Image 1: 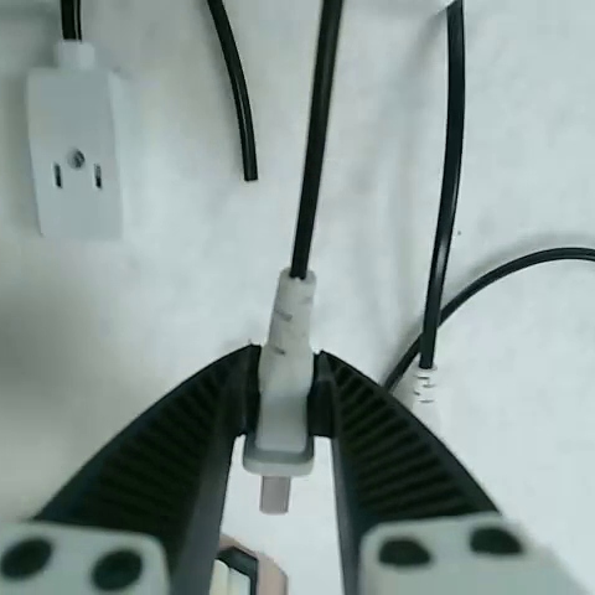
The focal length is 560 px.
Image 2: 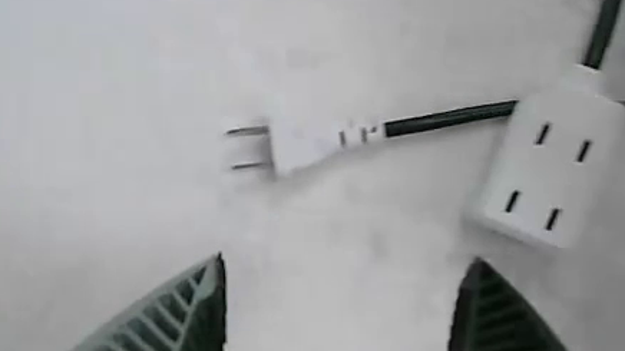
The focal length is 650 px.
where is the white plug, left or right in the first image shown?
left
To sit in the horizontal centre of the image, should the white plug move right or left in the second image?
left
